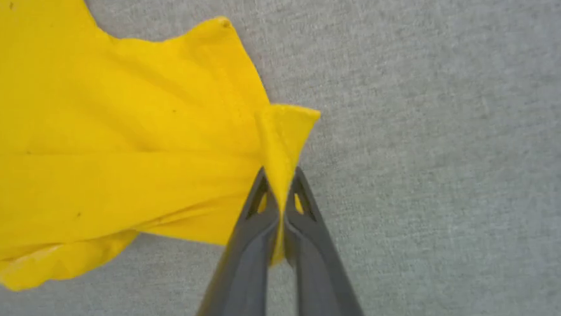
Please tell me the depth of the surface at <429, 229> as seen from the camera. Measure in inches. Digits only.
5.2
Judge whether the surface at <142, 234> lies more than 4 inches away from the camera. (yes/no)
Yes.
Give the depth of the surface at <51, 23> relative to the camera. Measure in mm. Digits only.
148
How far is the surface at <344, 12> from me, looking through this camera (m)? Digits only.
0.122
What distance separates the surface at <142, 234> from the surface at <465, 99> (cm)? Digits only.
16.0
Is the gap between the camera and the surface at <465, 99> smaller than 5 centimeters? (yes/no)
No.
